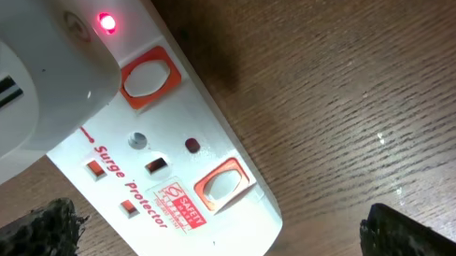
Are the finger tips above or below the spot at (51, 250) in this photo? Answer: above
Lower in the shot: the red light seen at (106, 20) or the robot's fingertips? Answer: the robot's fingertips
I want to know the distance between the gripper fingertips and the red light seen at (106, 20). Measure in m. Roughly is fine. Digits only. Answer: 0.08
